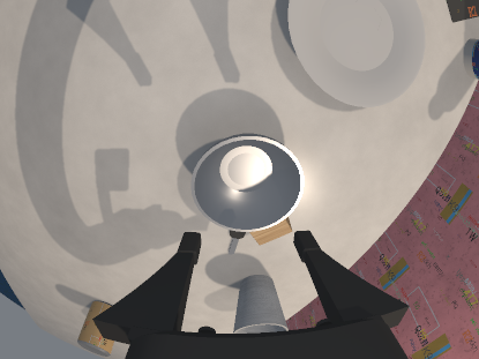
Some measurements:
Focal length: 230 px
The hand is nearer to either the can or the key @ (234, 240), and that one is the key.
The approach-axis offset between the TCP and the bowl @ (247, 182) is 10.4 cm.
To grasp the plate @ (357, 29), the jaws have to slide right.
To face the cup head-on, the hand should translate 2.4 cm right and 16.2 cm down.
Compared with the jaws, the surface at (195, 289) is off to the left.
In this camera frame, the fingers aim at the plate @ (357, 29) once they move up.
